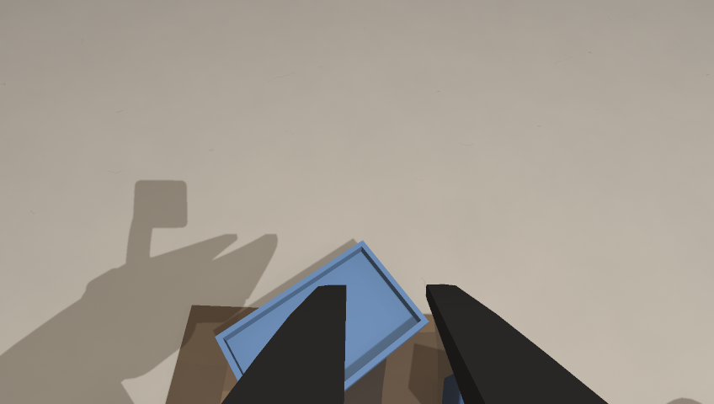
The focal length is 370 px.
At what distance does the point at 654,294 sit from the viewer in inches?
11.52

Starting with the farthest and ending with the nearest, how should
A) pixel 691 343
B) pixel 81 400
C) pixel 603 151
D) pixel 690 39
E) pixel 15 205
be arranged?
pixel 690 39
pixel 603 151
pixel 15 205
pixel 691 343
pixel 81 400

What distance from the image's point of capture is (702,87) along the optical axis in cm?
42.7

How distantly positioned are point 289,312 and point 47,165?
0.877 feet

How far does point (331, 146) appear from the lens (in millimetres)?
360

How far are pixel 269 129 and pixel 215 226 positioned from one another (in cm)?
11.5

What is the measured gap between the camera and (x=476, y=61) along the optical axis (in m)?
0.437

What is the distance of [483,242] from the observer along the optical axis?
1.020 ft

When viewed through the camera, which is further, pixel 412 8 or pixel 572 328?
pixel 412 8

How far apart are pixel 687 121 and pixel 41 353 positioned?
24.41 inches

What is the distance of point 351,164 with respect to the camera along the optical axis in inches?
13.75

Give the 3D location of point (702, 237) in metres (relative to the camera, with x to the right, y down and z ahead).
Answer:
(0.301, 0.031, 0.321)

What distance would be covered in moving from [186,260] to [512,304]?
257mm

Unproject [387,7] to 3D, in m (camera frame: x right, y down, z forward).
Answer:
(0.041, -0.257, 0.489)

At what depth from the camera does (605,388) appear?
0.837 feet

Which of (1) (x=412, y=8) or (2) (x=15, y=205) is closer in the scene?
(2) (x=15, y=205)

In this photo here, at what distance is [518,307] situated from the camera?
0.283 meters

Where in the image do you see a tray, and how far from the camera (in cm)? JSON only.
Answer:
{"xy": [367, 315], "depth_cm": 27.0}
